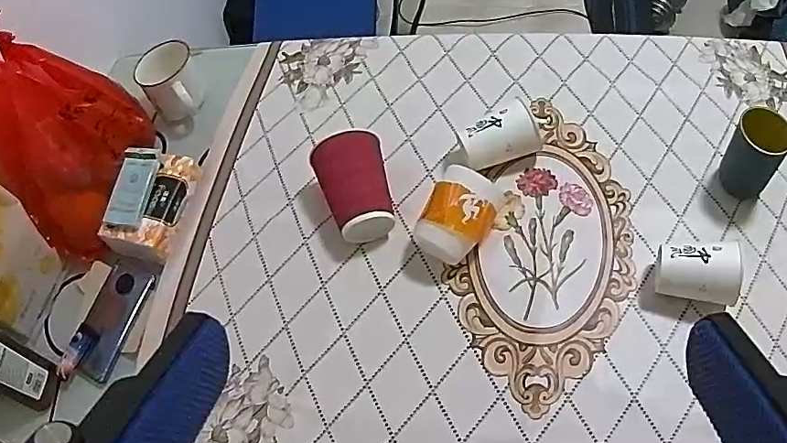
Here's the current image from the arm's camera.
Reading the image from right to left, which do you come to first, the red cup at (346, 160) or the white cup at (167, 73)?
the red cup
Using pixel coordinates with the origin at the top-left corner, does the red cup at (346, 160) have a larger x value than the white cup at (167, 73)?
yes
